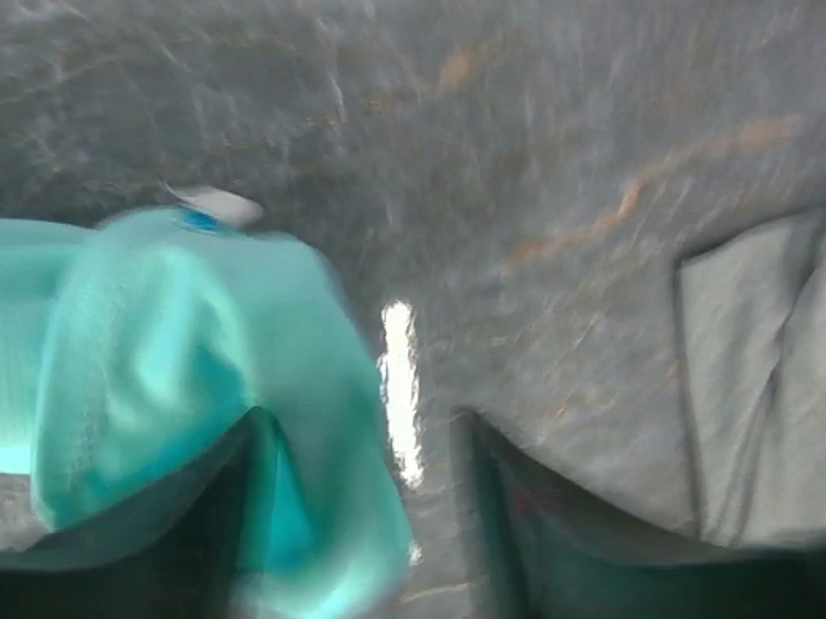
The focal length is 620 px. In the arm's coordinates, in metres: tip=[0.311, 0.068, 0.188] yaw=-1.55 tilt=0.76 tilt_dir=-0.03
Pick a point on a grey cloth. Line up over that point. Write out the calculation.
Grey cloth: pixel (780, 305)
Going straight down, the gripper lands at: (347, 334)
Gap right in the image ≈ 0.228 m
Gap up in the image ≈ 0.014 m
Image right, in the arm's axes = (cos(yaw), sin(yaw)) = (cos(-1.55), sin(-1.55)) = (0.021, -1.000)
Image up, in the arm's axes = (-sin(yaw), cos(yaw)) = (1.000, 0.021)
Move = gap right × image right + gap up × image up = 0.228 × (0.021, -1.000) + 0.014 × (1.000, 0.021) = (0.019, -0.228) m
Target = tip + move = (0.311, 0.068) + (0.019, -0.228) = (0.330, -0.160) m
Distance to move = √(0.019² + (-0.228)²) = 0.229 m
Lined up to begin with (within 0.02 m)? 0.229 ≥ 0.02, so no
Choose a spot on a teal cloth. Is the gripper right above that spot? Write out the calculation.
Teal cloth: pixel (78, 357)
Going straight down, the gripper lands at: (347, 334)
Gap right in the image ≈ -0.069 m
Gap up in the image ≈ 0.014 m (measured in the arm's xy plane; from this camera angle, the point appears below the landing spot)
Image right, in the arm's axes = (cos(yaw), sin(yaw)) = (cos(-1.55), sin(-1.55)) = (0.021, -1.000)
Image up, in the arm's axes = (-sin(yaw), cos(yaw)) = (1.000, 0.021)
Move = gap right × image right + gap up × image up = -0.069 × (0.021, -1.000) + 0.014 × (1.000, 0.021) = (0.013, 0.069) m
Target = tip + move = (0.311, 0.068) + (0.013, 0.069) = (0.324, 0.137) m
Distance to move = √(0.013² + 0.069²) = 0.070 m
Lined up (within 0.02 m)? 0.070 ≥ 0.02, so no
